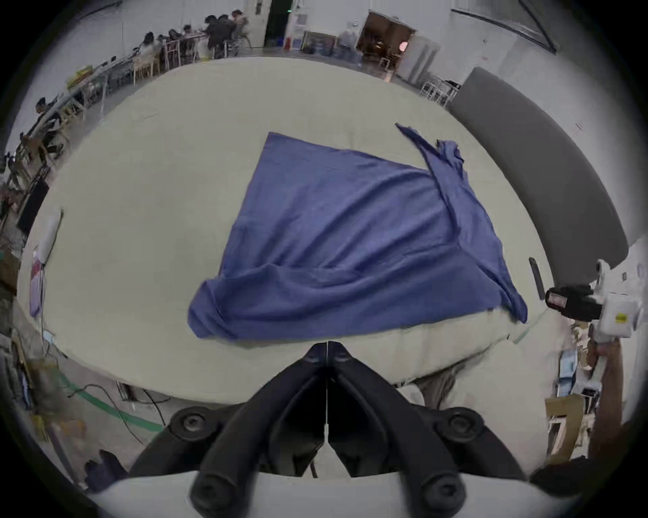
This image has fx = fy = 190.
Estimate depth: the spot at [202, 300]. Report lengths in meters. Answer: 0.17 m
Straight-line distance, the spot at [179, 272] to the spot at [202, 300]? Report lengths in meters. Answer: 0.04 m
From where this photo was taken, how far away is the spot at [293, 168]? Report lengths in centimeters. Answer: 27 cm
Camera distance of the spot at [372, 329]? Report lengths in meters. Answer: 0.21 m
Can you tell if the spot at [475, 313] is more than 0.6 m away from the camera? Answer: No
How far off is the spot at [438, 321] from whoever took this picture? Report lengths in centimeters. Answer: 23 cm
